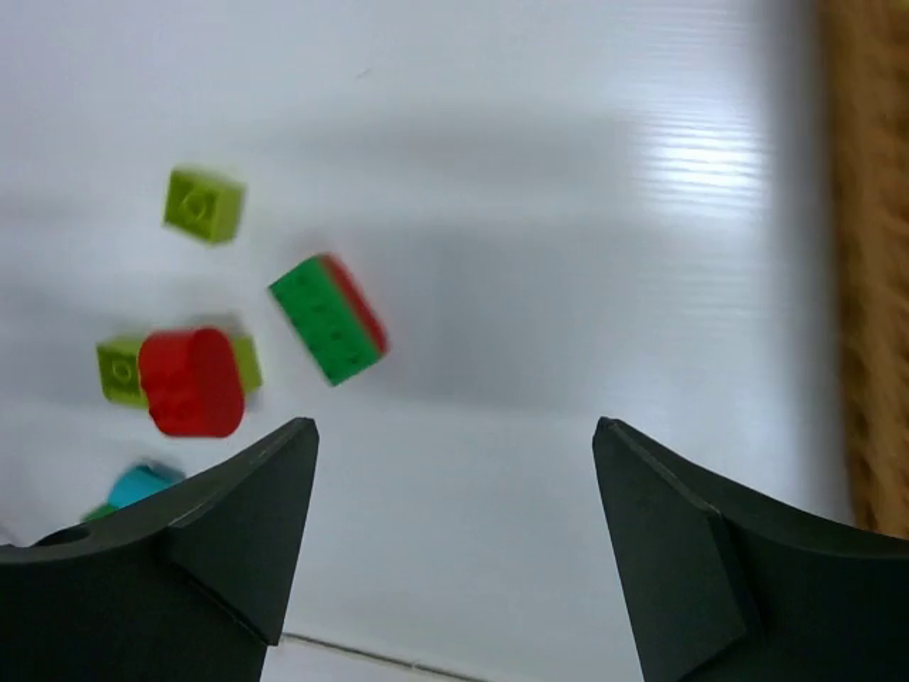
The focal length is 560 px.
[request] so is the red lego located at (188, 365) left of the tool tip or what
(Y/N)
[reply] Y
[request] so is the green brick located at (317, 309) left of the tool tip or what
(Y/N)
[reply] Y
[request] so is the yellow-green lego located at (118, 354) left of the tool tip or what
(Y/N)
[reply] Y
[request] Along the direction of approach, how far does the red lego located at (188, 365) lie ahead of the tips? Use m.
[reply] 0.100 meters
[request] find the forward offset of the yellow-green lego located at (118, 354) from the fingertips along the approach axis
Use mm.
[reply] 139 millimeters
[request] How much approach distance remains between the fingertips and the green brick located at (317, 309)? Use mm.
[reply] 121 millimeters
